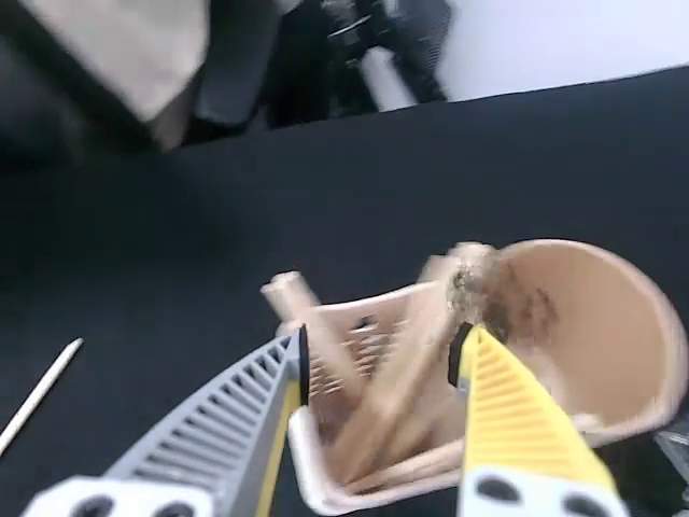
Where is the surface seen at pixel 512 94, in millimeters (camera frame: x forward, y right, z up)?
(456, 158, 156)

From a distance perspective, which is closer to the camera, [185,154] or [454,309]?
[454,309]

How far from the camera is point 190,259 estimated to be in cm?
37.3

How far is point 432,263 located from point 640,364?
0.665ft

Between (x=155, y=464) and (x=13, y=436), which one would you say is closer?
(x=155, y=464)

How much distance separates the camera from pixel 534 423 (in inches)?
3.71

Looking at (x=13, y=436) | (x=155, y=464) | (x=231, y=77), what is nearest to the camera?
(x=155, y=464)

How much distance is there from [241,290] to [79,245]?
127mm

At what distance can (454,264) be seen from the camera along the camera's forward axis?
0.650ft

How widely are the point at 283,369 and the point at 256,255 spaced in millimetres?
271

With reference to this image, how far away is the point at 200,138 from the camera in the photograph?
1.410ft

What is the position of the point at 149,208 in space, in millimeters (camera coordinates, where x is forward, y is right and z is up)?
(384, -154, 42)

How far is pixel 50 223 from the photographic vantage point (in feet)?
1.22

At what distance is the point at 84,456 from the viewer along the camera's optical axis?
318mm

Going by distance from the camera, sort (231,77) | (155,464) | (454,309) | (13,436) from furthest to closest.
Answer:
(231,77)
(13,436)
(454,309)
(155,464)

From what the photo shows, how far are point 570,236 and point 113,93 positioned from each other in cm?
38.8

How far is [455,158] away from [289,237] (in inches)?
6.43

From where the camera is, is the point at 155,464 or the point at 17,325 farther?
the point at 17,325

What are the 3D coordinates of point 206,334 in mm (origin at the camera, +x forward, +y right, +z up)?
(353, -100, -53)

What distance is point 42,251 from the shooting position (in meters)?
0.36

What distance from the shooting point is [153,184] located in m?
0.39

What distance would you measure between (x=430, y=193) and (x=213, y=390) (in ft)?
1.10

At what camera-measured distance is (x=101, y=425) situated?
12.81 inches
